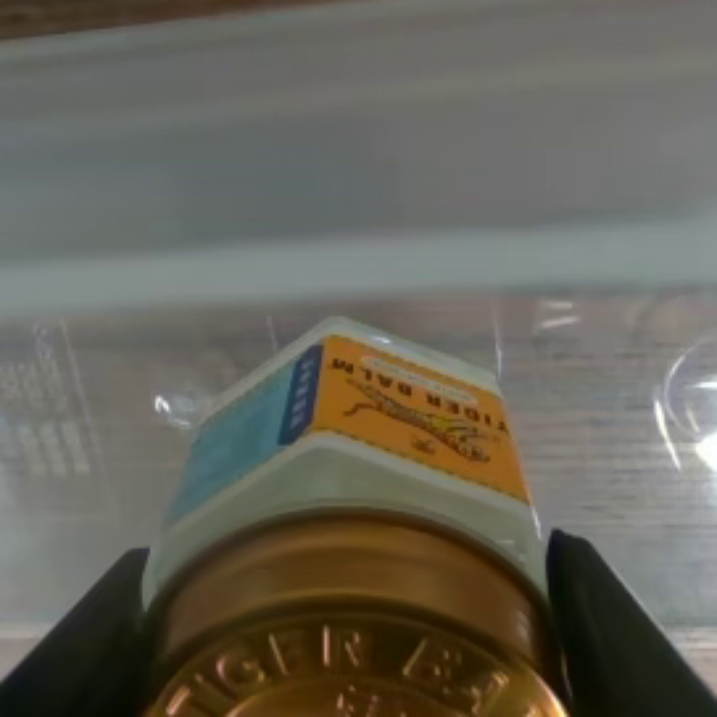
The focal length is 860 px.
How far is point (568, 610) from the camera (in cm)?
7.7
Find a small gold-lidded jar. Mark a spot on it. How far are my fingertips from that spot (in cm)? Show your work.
Where the fingertips would meet: pixel (309, 595), depth ≈ 9.5 cm
Small gold-lidded jar: pixel (357, 641), depth ≈ 6.9 cm
Ahead = object depth − fingertip depth = 6.9 − 9.5 = -2.6 cm
Right of the fingertips ≈ 0.4 cm
Down from the fingertips ≈ -0.6 cm
Total distance = √(ahead² + right² + down²) = √((-2.6)² + 0.4² + (-0.6)²) = 2.7 cm
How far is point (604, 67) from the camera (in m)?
0.115
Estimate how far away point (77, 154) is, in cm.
13.0
